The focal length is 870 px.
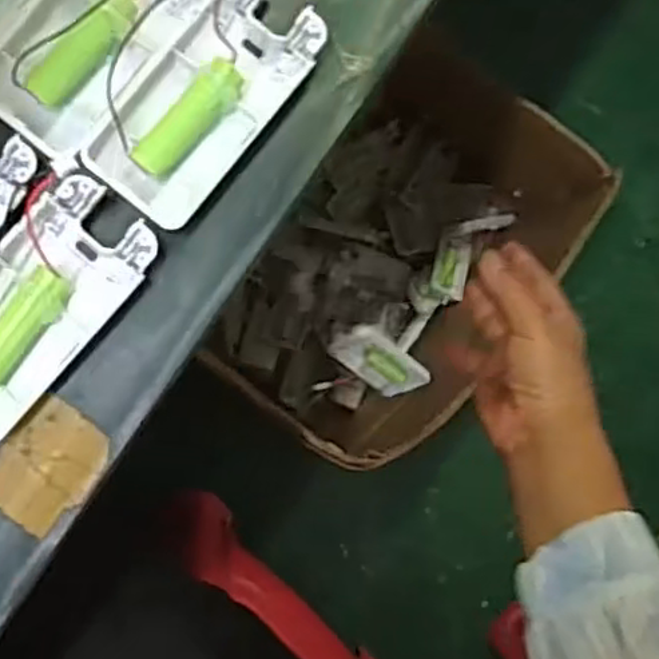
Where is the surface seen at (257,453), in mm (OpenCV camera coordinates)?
(-84, 144, 1014)

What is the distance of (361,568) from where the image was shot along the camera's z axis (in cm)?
107.1

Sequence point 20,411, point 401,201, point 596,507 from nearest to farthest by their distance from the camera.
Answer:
point 20,411 → point 596,507 → point 401,201

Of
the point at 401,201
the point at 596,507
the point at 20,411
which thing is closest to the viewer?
the point at 20,411

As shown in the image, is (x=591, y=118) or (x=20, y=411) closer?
(x=20, y=411)

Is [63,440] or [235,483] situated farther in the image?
[235,483]

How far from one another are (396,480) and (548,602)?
2.066 feet

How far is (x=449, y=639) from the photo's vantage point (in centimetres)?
104.6

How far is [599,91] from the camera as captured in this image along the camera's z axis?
1.059 m

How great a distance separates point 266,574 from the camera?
98.1 cm

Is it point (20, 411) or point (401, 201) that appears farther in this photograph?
point (401, 201)

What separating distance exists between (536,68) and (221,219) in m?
0.849

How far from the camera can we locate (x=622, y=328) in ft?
3.687

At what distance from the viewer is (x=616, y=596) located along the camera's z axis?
1.434 ft

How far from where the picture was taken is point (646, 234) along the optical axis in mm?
1085

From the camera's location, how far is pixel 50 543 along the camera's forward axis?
314 millimetres

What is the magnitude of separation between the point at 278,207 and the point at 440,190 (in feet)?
2.328

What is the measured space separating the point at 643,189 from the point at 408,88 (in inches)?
12.11

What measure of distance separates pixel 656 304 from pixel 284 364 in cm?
47.2

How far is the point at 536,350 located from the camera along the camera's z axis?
0.505 metres

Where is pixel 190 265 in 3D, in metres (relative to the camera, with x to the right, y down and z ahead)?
(-0.051, -0.024, 0.320)

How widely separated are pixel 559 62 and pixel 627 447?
488 mm

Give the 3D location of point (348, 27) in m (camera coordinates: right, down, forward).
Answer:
(0.007, -0.114, 0.327)
